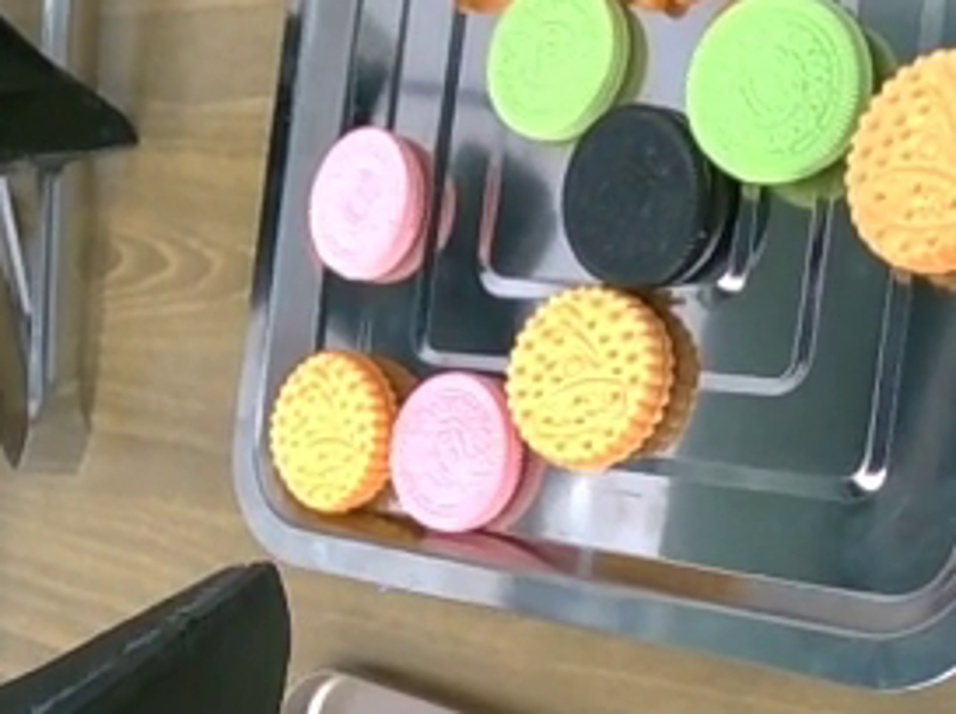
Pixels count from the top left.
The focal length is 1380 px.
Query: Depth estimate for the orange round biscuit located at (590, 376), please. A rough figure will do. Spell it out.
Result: Thirty-five centimetres.
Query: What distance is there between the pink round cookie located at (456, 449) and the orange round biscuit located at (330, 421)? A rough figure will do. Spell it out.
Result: Five centimetres.
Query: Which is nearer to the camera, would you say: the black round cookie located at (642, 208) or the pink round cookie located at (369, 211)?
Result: The black round cookie.
